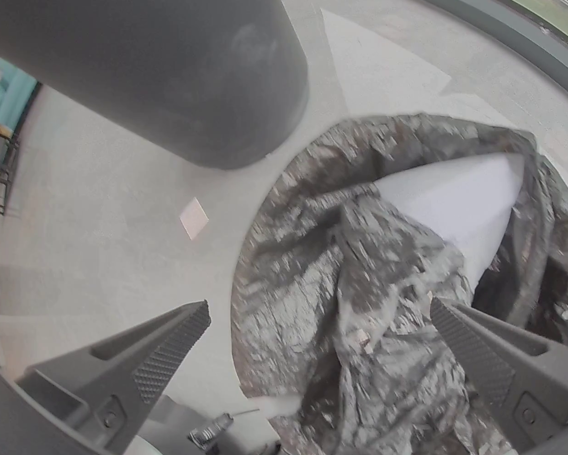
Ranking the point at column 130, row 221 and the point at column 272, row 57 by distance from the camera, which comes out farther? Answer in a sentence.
I'd go with the point at column 130, row 221.

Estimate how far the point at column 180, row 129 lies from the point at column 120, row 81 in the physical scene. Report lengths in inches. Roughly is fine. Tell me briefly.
4 inches

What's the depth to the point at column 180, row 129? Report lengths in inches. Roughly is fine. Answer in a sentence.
It's 11 inches away.

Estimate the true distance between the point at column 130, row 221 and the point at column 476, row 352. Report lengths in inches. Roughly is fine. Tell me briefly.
Roughly 27 inches.

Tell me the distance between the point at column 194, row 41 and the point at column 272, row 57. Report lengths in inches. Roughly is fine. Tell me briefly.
Best guess: 4 inches.

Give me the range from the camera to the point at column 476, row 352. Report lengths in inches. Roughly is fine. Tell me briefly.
Around 2 inches.

